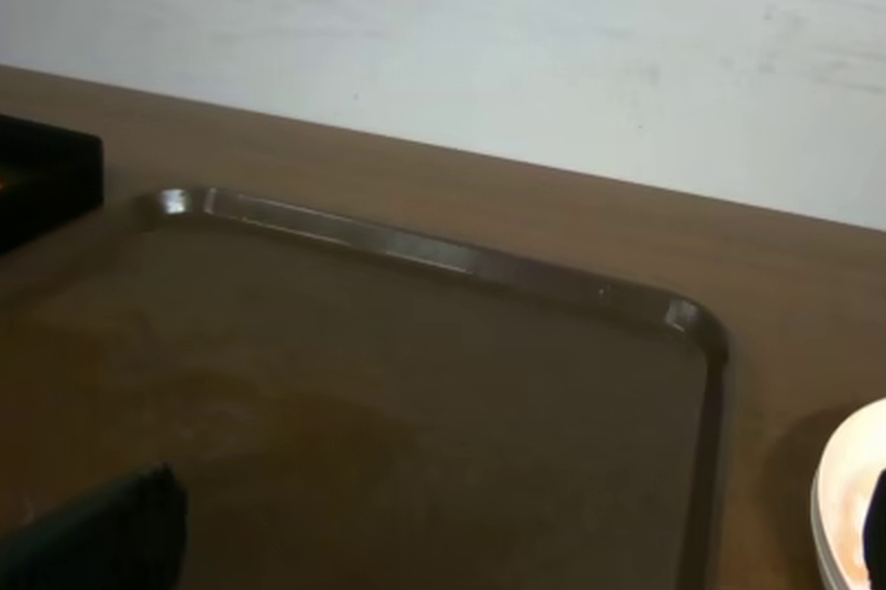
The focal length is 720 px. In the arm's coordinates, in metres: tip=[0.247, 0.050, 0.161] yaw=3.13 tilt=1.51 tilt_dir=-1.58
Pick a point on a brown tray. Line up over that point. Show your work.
Brown tray: pixel (427, 405)
Spot straight below the gripper: below the image
Gap right in the image ≈ -0.035 m
Gap up in the image ≈ 0.209 m
Image right, in the arm's axes = (cos(yaw), sin(yaw)) = (cos(3.13), sin(3.13)) = (-1.000, 0.012)
Image up, in the arm's axes = (-sin(yaw), cos(yaw)) = (-0.012, -1.000)
Move = gap right * image right + gap up * image up = -0.035 * (-1.000, 0.012) + 0.209 * (-0.012, -1.000) = (0.032, -0.209) m
Goal = tip + move = (0.247, 0.050) + (0.032, -0.209) = (0.279, -0.159) m
Length of the move = sqrt(0.032^2 + (-0.209)^2) = 0.211 m
Lined up to begin with (within 0.02 m)? 0.211 >= 0.02, so no
